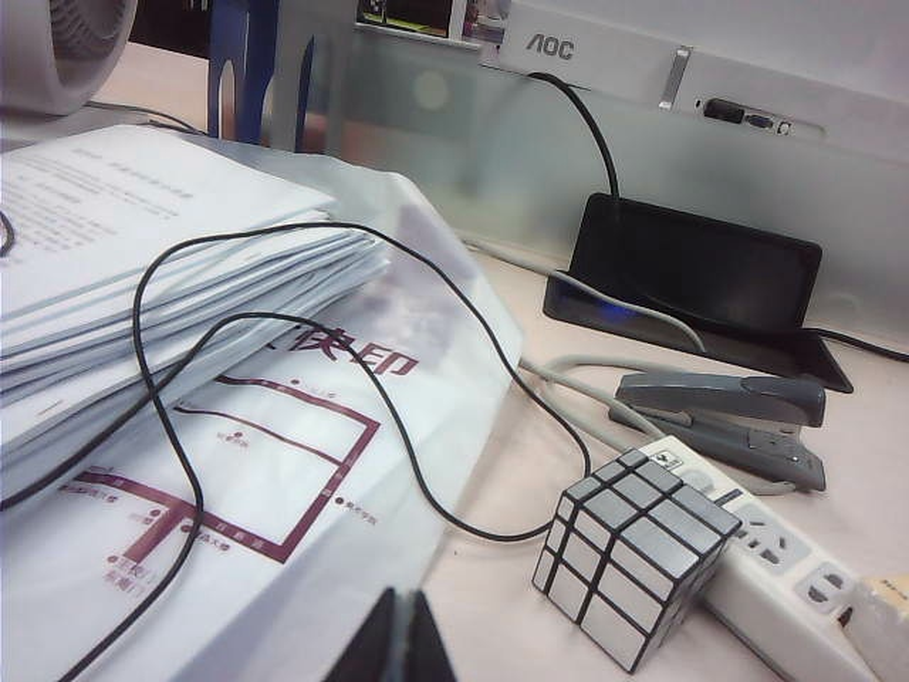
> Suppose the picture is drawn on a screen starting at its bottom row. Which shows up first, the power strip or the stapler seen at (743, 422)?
the power strip
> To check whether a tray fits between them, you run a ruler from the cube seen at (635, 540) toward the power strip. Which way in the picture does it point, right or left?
right
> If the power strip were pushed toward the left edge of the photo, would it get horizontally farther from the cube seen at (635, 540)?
no
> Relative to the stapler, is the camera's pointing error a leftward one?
yes
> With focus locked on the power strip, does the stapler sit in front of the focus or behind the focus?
behind the focus
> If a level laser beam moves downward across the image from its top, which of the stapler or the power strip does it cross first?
the stapler
